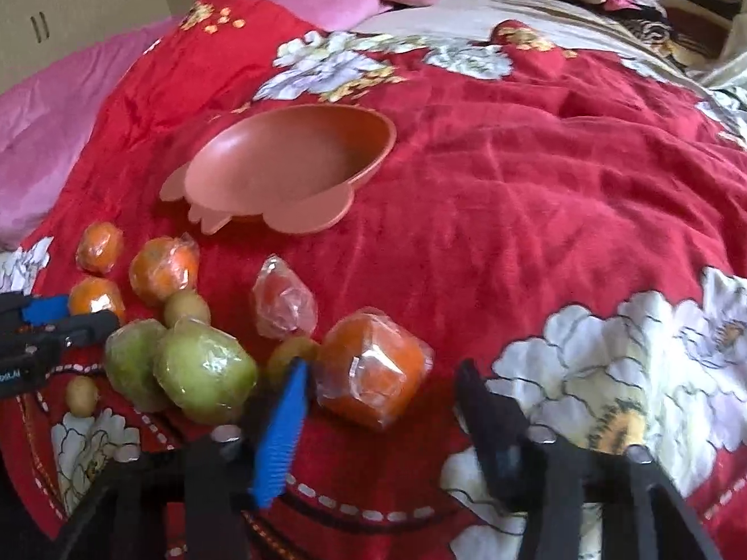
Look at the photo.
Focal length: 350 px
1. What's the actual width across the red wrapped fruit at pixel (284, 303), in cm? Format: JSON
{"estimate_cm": 2.7}
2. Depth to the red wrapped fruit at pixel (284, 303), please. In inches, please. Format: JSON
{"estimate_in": 5.5}
